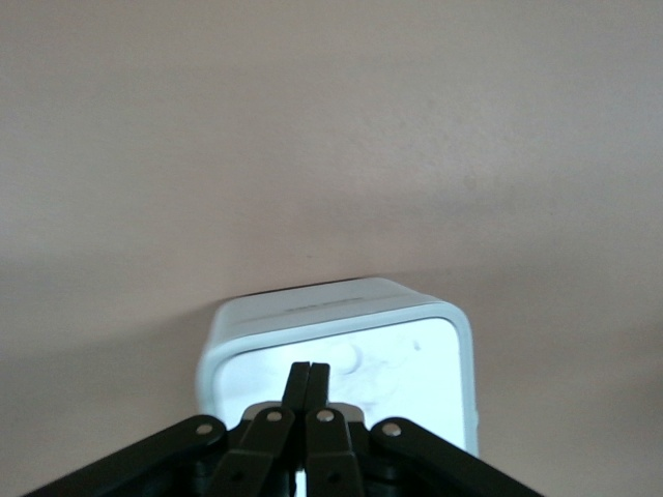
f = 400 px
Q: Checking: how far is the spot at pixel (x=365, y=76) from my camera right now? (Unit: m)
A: 0.31 m.
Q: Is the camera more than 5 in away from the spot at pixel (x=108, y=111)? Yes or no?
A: Yes.
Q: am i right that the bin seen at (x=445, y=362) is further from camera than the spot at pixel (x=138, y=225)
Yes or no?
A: No.
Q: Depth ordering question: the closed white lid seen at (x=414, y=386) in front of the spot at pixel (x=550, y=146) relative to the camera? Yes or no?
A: Yes.
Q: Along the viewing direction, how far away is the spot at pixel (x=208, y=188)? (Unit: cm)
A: 29 cm.
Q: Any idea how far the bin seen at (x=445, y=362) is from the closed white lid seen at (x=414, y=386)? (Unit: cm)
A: 2 cm.
